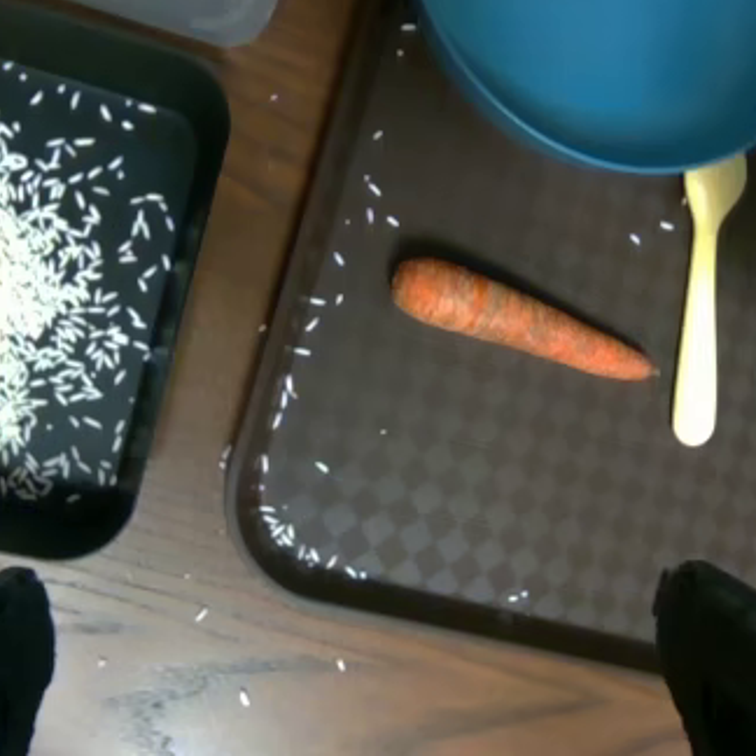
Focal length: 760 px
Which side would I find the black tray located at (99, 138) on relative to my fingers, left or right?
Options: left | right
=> left
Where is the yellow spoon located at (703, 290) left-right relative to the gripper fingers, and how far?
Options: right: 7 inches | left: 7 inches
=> right: 7 inches
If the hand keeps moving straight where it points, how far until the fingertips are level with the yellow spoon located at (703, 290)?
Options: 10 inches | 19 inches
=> 10 inches
